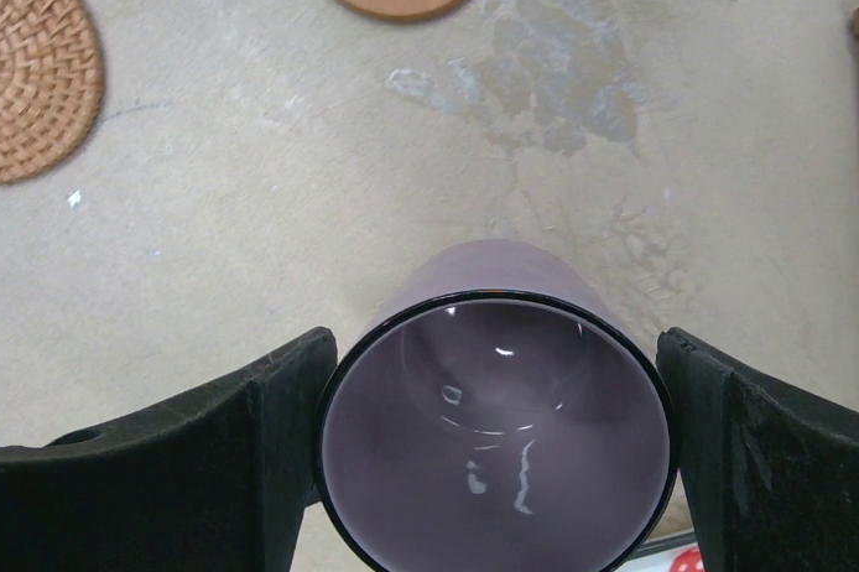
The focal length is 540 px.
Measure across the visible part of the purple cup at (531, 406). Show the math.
Actual size ≈ 7.9 cm
Edges: (321, 406), (670, 406)
Apparent size = 670 − 321 = 349 px
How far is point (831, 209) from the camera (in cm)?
27.0
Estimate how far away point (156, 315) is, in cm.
23.4
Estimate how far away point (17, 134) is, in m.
0.214
